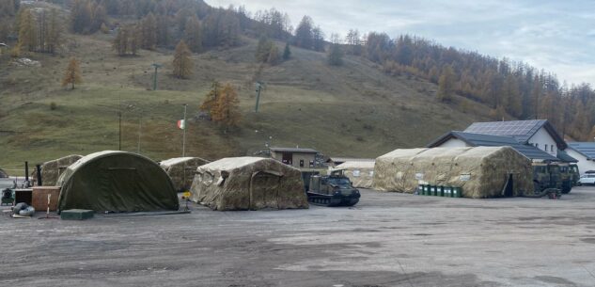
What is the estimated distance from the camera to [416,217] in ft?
80.3

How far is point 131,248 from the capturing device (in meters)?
14.4

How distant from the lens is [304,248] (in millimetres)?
14977

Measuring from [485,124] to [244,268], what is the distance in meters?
65.1

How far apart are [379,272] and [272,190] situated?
1473cm

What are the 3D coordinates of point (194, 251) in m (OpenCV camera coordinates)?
(-2.75, 2.87, 14.18)

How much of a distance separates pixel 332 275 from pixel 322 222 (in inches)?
394

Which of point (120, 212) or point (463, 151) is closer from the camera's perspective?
point (120, 212)

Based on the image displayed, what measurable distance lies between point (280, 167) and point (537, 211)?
14.0 m

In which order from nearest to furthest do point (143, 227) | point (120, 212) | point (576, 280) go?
point (576, 280) → point (143, 227) → point (120, 212)

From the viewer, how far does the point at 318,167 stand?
79625 mm

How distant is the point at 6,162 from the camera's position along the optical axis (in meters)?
67.3

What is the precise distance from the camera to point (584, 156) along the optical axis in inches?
2820

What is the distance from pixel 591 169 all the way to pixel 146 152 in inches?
2362

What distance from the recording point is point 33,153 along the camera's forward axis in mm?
69812

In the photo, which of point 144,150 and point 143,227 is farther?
point 144,150

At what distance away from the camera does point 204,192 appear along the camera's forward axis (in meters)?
28.1

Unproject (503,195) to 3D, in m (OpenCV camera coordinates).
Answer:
(15.41, 3.87, 39.97)

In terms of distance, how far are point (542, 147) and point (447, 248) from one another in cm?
5424

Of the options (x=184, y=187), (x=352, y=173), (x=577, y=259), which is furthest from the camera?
(x=352, y=173)

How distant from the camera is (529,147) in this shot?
59.4 metres

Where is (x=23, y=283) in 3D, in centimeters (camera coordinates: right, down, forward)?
(-530, 270, 1031)

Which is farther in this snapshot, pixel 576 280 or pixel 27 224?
pixel 27 224
